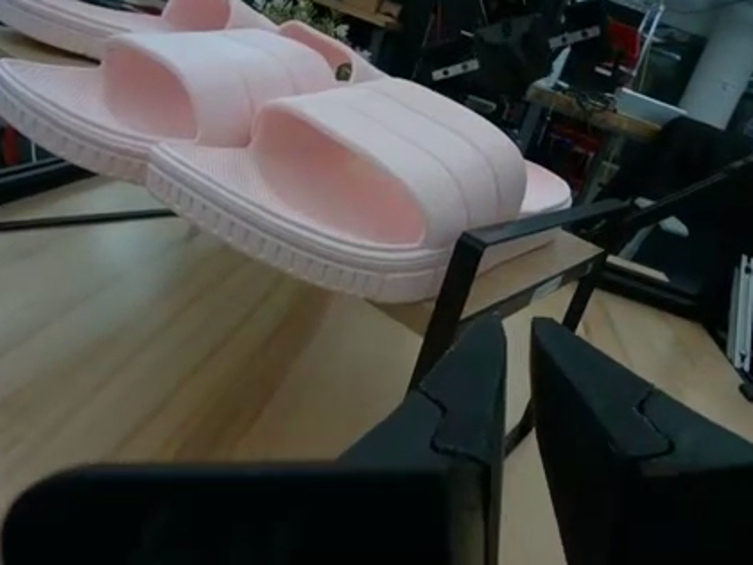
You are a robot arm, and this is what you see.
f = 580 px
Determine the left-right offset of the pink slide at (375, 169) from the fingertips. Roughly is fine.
left 4 centimetres

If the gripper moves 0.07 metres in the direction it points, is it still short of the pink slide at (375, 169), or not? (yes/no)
yes

